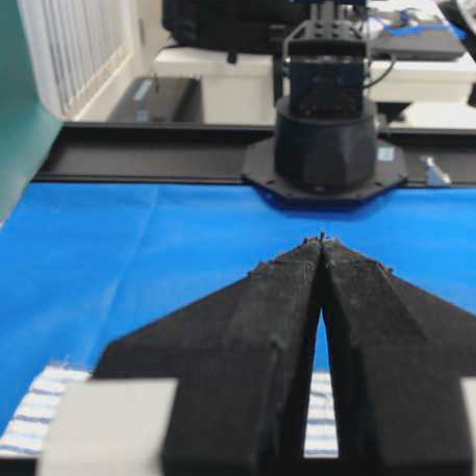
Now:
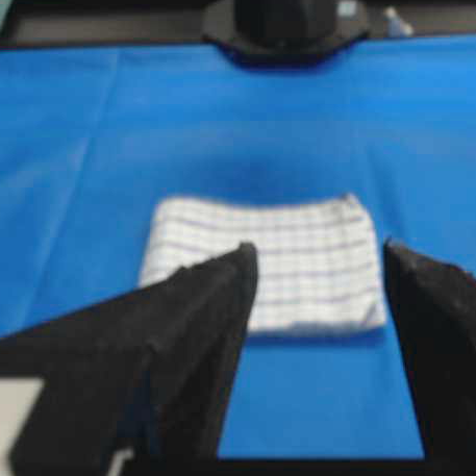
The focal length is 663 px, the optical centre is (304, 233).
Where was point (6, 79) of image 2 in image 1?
[46, 211]
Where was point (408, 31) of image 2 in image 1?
[447, 180]
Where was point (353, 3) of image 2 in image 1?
[392, 149]
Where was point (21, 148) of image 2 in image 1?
[51, 283]
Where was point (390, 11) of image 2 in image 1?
[428, 159]
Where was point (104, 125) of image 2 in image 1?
[137, 263]
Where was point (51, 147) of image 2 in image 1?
[82, 284]
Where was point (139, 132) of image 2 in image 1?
[171, 273]
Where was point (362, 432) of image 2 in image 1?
out of view
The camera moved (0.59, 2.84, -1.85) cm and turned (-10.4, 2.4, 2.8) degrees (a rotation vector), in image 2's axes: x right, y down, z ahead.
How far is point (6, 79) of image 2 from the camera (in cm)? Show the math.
In image 1: (46, 211)
Lens distortion: small
Corrected for the turn = (46, 211) rotated by (10.4, -2.4, -2.8) degrees = (4, 101)
Shift in y = 101 - 79 = 22 px
Pixels from centre = 101 - 233 = -132 px
Depth = (focal length * move down - pixels from centre * move ahead) / shift = (663 * 2.84 - (-132) * (-1.85)) / 22 = (1882.92 - 244.2) / 22 = 1638.72 / 22 = 74.5 cm
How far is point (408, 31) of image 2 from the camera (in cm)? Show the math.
In image 1: (447, 180)
Lens distortion: small
Corrected for the turn = (447, 180) rotated by (10.4, -2.4, -2.8) degrees = (416, 50)
Shift in y = 50 - 31 = 19 px
Pixels from centre = 50 - 233 = -183 px
Depth = (focal length * move down - pixels from centre * move ahead) / shift = (663 * 2.84 - (-183) * (-1.85)) / 19 = (1882.92 - 338.55) / 19 = 1544.37 / 19 = 81.3 cm
